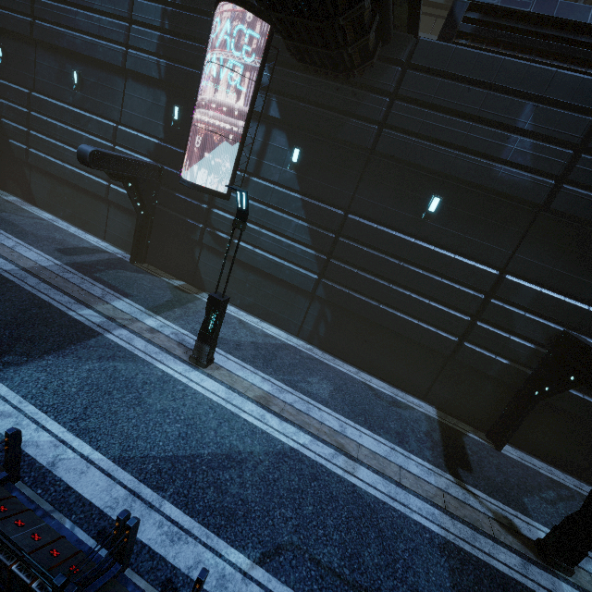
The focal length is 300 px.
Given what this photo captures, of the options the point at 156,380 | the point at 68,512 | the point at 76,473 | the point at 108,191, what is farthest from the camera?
the point at 108,191

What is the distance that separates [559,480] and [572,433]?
69.1 inches

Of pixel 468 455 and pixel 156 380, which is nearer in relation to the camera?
pixel 156 380

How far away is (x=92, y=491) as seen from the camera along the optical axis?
5.41 metres

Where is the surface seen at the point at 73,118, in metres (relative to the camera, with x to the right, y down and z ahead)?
(-11.26, -8.96, 14.98)

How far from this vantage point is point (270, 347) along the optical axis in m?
12.2

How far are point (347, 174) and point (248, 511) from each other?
11072 millimetres

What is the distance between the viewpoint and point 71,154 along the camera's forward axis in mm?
15516

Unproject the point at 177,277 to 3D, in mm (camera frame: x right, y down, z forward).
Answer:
(-6143, -980, 15297)

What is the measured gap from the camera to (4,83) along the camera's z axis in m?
16.0

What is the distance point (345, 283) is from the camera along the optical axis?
12.3 metres

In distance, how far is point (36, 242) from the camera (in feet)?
43.9

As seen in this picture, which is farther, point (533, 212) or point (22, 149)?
point (22, 149)

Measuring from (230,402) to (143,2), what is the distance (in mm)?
16598

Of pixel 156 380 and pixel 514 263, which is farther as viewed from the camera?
pixel 514 263

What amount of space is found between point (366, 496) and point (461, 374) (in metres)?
6.81

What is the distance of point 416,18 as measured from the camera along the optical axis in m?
9.27

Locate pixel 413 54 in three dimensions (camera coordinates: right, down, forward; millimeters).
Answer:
(3910, -8082, 9891)

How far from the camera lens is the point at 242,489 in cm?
640

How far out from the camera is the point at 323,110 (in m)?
11.2

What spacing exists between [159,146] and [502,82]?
44.5 feet

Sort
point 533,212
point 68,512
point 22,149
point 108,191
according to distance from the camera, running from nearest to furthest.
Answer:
1. point 68,512
2. point 533,212
3. point 108,191
4. point 22,149

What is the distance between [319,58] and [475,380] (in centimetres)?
1294
